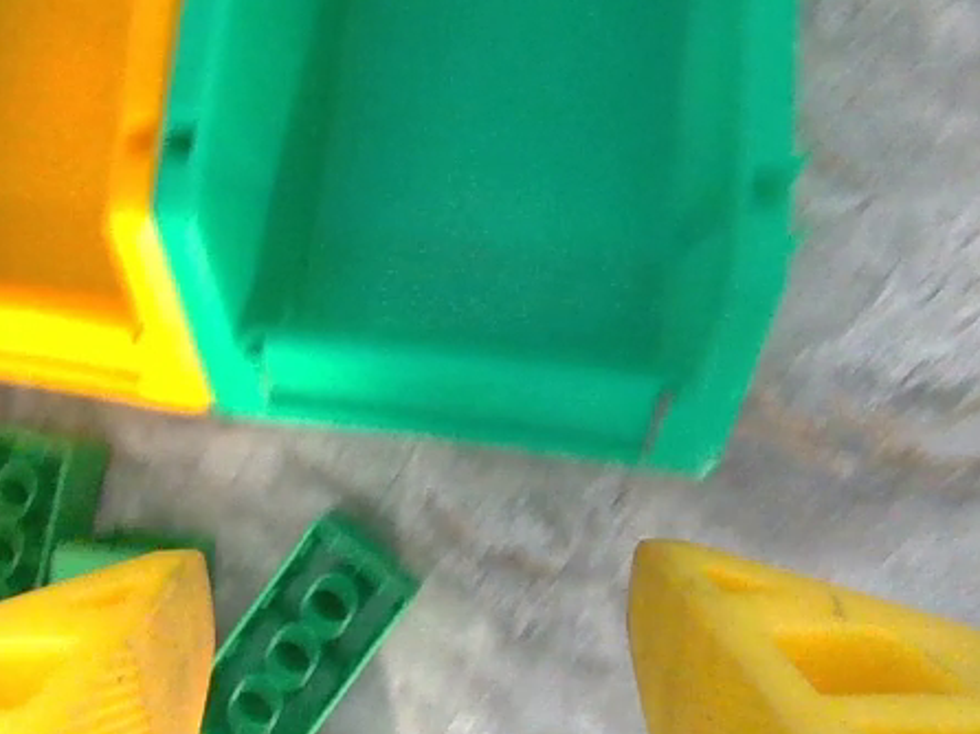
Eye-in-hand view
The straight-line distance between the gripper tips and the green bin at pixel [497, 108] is 168 mm.
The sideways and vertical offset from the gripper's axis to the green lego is 27 mm to the left and 102 mm down.
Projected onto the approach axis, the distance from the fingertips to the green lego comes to 84 mm.
